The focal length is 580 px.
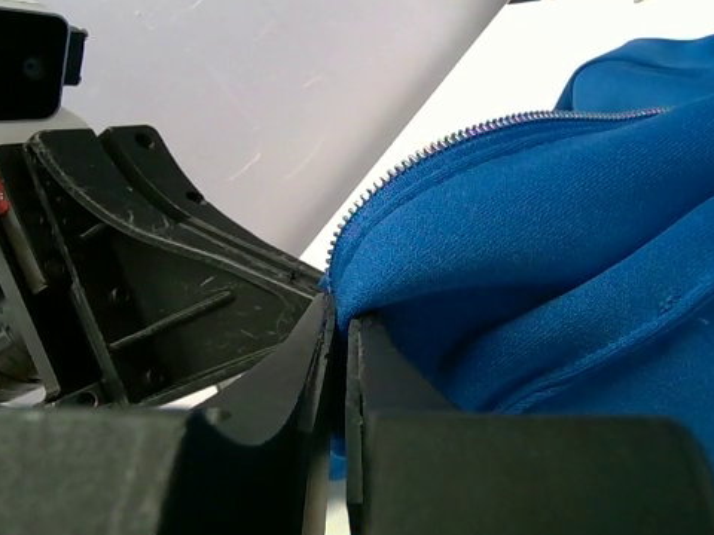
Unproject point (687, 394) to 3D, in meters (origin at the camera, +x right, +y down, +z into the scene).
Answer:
(0.090, 0.035, 0.157)

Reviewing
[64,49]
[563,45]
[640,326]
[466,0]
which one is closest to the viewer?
[640,326]

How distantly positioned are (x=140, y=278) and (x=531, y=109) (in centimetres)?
56.2

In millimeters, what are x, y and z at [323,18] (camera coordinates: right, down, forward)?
(-46, -348, 800)

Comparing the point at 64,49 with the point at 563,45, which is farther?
the point at 563,45

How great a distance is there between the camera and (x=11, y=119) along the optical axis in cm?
22.0

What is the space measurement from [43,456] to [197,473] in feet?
0.040

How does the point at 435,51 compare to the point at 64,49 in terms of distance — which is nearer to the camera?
the point at 64,49

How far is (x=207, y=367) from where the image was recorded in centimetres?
19.8

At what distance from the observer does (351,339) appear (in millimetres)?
122

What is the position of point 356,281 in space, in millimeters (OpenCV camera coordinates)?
(0, 3, 131)

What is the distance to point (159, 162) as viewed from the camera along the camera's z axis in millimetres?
224

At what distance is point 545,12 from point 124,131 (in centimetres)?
70.7

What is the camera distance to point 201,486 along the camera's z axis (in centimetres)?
4.5

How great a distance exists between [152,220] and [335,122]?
690 millimetres

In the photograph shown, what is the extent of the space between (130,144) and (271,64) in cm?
61.9

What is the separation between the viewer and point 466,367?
14.5cm

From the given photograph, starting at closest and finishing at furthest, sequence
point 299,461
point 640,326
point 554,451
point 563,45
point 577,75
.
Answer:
point 554,451 < point 299,461 < point 640,326 < point 577,75 < point 563,45

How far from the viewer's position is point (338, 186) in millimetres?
889

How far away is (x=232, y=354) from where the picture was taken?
191 millimetres

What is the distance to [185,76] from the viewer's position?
2.474 feet

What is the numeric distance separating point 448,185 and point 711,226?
71 millimetres

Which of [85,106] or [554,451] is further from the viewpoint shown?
[85,106]
